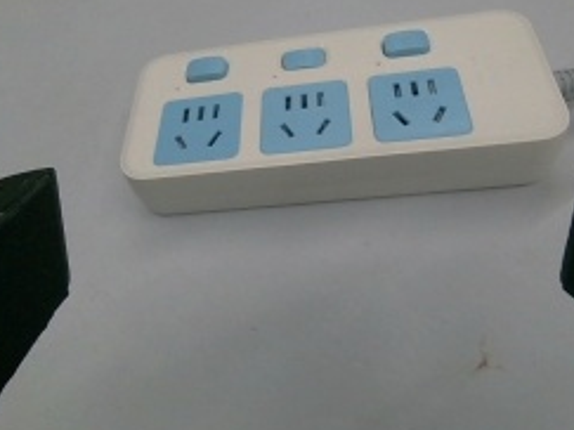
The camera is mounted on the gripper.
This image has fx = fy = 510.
real length of the white power strip at (414, 107): 166 millimetres
